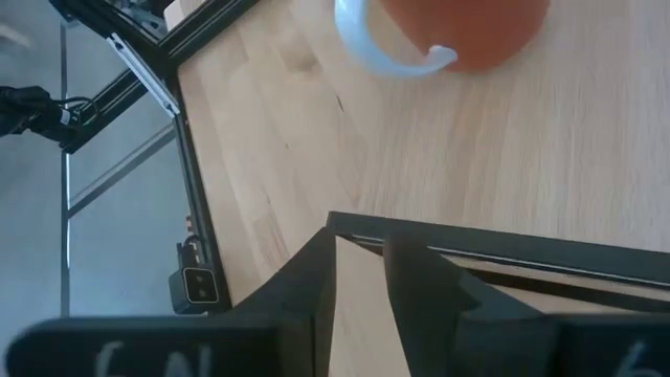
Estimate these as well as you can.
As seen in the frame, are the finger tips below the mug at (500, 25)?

Yes.

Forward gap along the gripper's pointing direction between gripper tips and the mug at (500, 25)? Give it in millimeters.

Roughly 101 mm ahead of the tips.

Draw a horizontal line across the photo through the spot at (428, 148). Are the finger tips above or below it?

In the photo, the finger tips are below the spot at (428, 148).

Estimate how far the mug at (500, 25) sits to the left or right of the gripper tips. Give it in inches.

Probably 3.0 in right.

